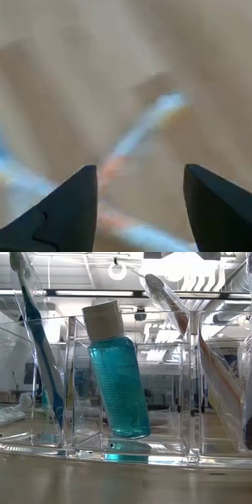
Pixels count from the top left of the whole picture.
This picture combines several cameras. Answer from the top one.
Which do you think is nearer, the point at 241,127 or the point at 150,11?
the point at 241,127

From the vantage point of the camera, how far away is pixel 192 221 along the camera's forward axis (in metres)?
0.098

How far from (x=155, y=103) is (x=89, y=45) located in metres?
0.080

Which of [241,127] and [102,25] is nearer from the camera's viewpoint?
[241,127]

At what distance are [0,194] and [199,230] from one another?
0.692 ft

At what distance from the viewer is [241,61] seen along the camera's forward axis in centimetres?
25.9

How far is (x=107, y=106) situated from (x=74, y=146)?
0.144 feet

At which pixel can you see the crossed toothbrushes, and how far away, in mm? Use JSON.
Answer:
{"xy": [134, 137], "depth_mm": 258}

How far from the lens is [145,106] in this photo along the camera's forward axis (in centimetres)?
26.1

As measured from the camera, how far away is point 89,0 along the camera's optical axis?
0.952 feet

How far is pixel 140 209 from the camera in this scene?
24.2cm

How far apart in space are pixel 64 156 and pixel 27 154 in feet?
0.109

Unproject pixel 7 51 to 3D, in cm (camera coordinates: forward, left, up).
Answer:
(29.0, 11.2, 7.0)

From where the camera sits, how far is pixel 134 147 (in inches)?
10.06

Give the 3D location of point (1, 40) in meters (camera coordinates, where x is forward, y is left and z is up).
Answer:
(0.294, 0.119, 0.082)

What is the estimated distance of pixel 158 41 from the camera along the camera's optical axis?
0.892ft

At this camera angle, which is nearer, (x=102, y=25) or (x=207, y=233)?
(x=207, y=233)

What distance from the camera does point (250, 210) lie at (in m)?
0.071
